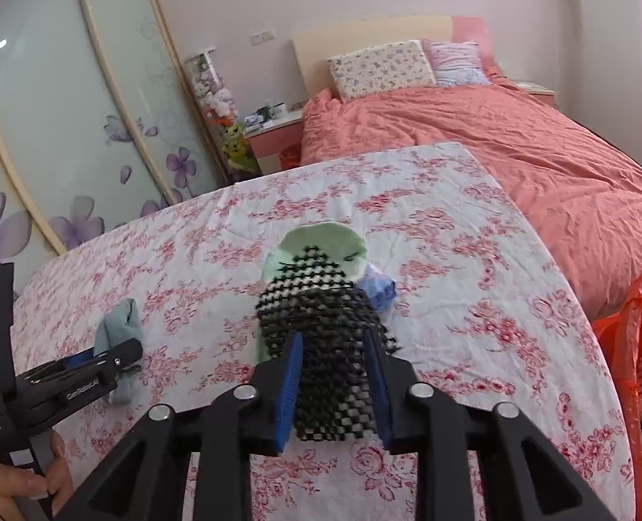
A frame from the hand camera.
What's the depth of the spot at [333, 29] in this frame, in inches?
59.3 inches
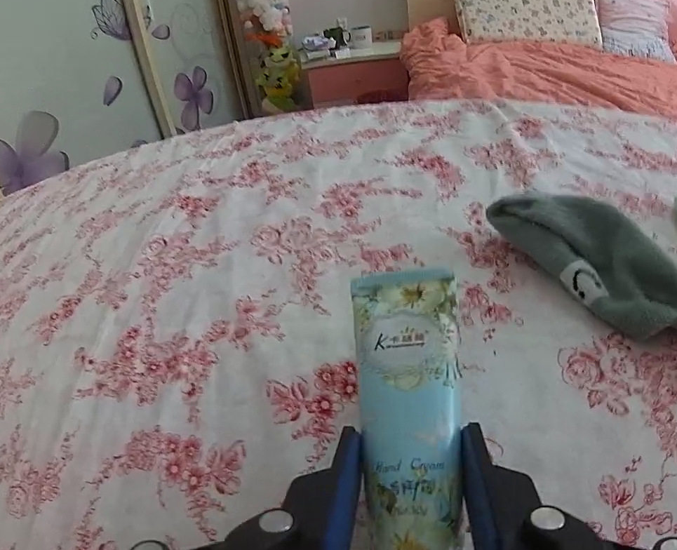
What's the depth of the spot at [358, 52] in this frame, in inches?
66.8 inches
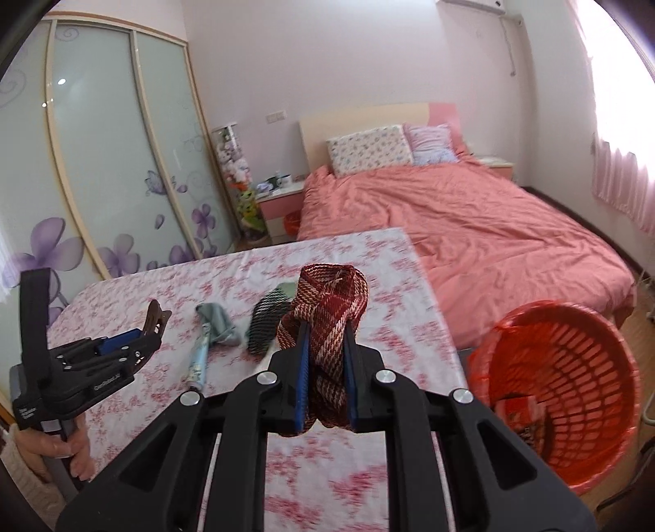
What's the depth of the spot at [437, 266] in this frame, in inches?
30.3 inches
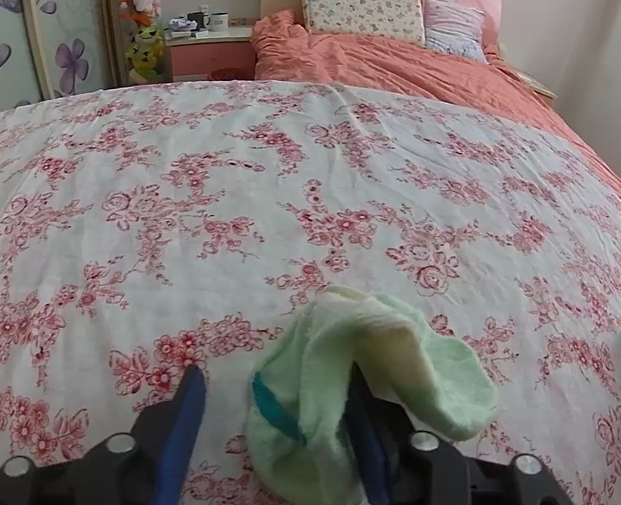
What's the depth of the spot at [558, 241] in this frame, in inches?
8.4 inches
